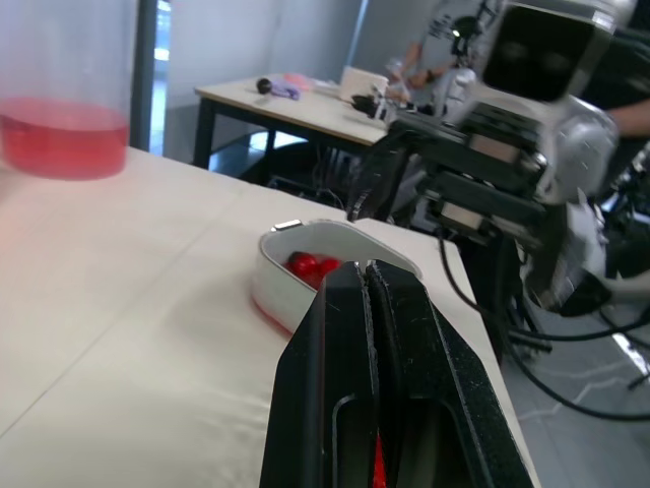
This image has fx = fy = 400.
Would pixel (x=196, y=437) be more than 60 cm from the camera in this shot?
Nope
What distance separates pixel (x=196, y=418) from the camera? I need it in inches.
11.5 in
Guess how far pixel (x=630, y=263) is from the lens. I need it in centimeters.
30.1 cm
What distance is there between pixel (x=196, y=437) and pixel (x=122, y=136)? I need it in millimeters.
506 mm
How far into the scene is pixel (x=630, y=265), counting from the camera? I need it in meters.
0.301 m
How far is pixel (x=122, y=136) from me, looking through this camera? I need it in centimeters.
61.6 cm
